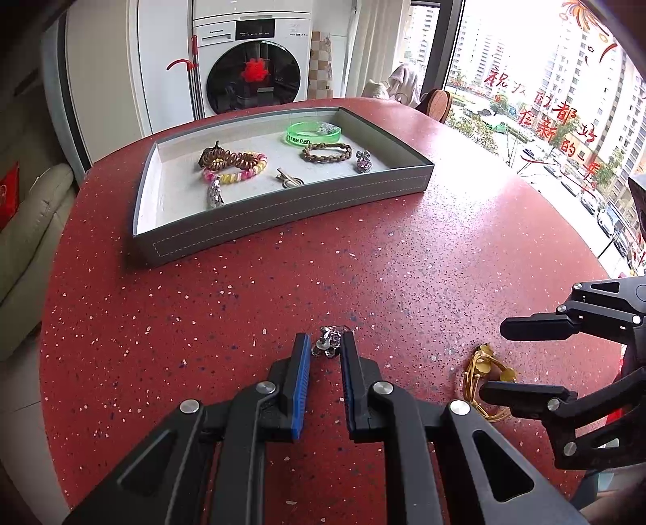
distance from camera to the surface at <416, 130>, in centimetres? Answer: ~40.6 cm
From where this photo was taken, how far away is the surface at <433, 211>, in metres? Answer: ~0.240 m
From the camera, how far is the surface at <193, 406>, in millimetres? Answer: ~66 mm
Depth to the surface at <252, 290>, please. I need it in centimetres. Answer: ~16.5 cm
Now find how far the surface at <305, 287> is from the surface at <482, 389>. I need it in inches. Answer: ~5.3 in
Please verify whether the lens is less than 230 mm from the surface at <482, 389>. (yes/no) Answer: yes
